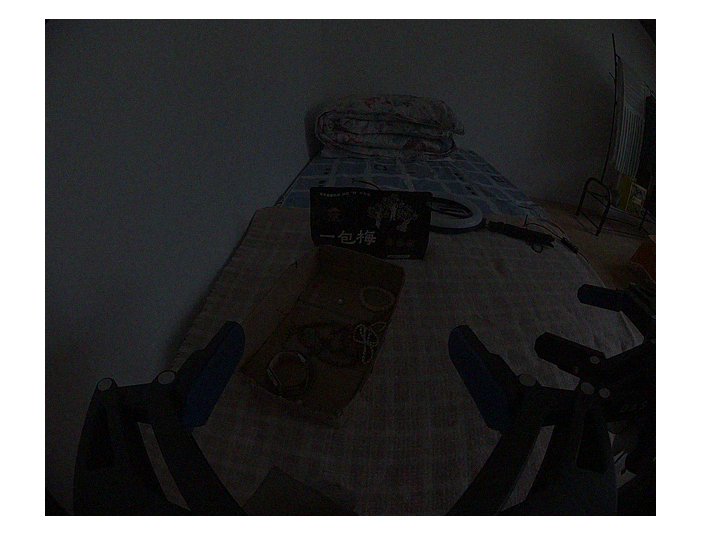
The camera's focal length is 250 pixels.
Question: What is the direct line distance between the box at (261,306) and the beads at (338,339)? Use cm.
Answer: 12.2 centimeters

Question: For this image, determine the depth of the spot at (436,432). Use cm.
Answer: 25.4 centimeters

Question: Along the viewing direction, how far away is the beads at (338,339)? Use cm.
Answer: 36.1 centimeters

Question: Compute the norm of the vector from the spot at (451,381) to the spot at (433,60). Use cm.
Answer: 173.2 centimeters

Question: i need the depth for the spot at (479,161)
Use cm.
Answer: 123.7 centimeters

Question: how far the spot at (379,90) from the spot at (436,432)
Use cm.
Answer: 170.3 centimeters

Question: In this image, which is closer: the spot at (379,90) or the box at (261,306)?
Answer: The box at (261,306)

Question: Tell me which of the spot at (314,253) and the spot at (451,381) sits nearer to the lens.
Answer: The spot at (451,381)

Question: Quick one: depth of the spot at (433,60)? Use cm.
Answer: 113.3 centimeters

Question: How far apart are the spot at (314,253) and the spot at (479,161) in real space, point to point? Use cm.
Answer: 128.2 centimeters

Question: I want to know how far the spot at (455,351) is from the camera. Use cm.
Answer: 10.3 centimeters

